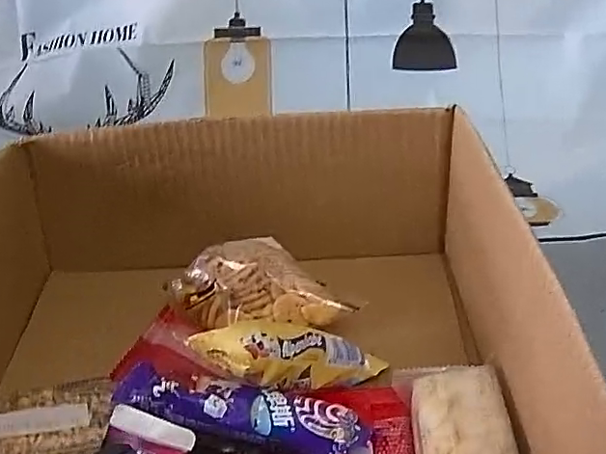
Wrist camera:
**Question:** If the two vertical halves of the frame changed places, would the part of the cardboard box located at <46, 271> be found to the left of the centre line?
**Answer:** no

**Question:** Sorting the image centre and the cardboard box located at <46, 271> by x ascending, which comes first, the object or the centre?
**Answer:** the object

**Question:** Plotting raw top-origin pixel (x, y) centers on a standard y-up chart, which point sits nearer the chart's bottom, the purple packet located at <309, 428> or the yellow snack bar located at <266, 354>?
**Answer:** the yellow snack bar

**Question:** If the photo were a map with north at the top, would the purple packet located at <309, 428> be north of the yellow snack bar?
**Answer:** no

